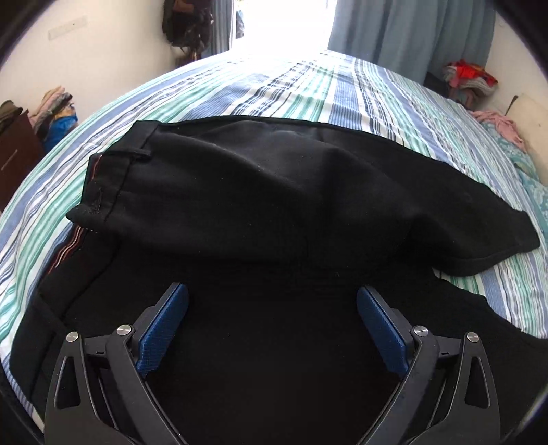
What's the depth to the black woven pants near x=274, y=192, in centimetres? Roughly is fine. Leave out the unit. 11
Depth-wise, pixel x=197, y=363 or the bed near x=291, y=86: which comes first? pixel x=197, y=363
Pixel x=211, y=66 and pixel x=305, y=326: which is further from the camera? pixel x=211, y=66
